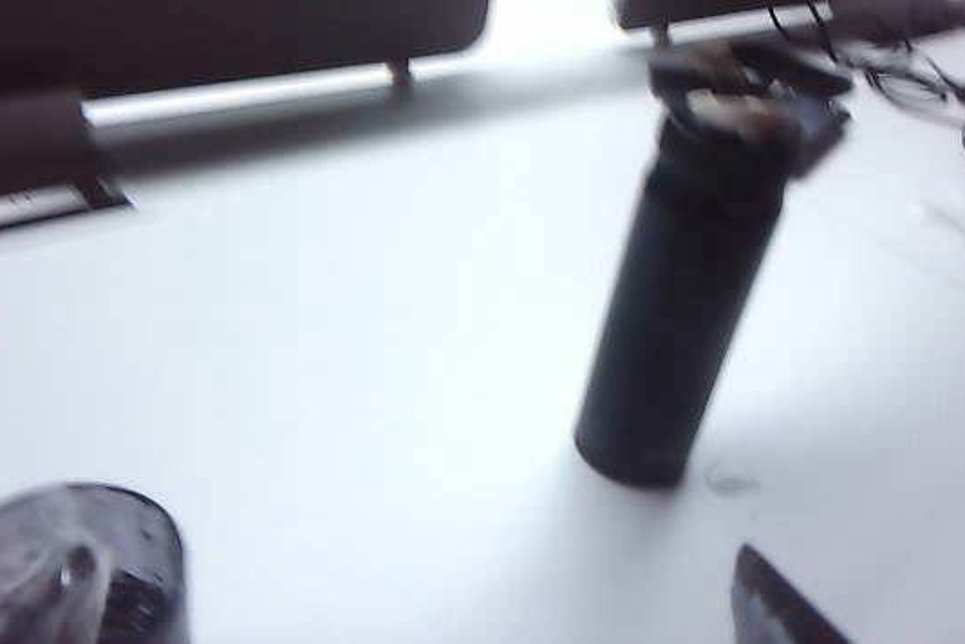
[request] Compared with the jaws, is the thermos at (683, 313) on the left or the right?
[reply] Pretty sure it's right.
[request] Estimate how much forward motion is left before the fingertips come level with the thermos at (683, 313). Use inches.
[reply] 10.1 inches ahead.
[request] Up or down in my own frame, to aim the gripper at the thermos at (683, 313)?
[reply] The gripper should go down.
